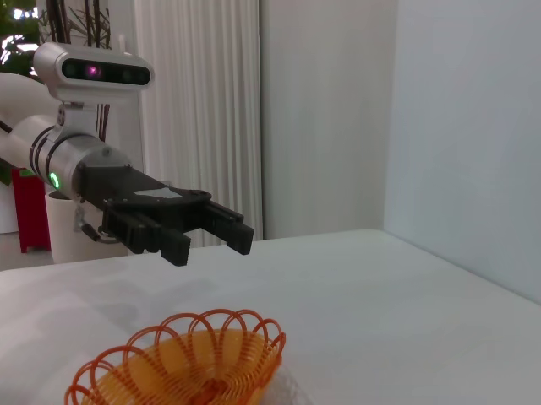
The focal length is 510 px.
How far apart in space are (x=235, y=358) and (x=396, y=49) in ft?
1.862

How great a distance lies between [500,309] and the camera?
561 millimetres

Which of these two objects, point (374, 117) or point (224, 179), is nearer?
point (374, 117)

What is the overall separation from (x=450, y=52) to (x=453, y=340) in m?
0.378

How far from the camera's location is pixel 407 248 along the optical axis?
76.6 centimetres

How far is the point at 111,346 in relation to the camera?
49.2 centimetres

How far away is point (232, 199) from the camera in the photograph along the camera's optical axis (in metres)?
1.724

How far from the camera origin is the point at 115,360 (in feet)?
1.487

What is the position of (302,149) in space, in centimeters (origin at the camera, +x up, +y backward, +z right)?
(15.3, -144.7, 7.4)

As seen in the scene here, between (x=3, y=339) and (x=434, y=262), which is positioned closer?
(x=3, y=339)

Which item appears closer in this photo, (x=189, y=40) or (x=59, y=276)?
(x=59, y=276)

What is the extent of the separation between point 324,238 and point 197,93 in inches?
36.52

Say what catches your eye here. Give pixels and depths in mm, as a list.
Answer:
- basket [182,364]: 398 mm

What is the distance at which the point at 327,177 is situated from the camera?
1303mm

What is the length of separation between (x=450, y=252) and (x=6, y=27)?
8.897 ft

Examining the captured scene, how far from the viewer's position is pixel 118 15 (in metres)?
1.601

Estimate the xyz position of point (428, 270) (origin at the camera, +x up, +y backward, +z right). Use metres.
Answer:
(-0.088, -0.678, 0.201)

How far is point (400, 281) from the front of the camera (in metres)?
0.642
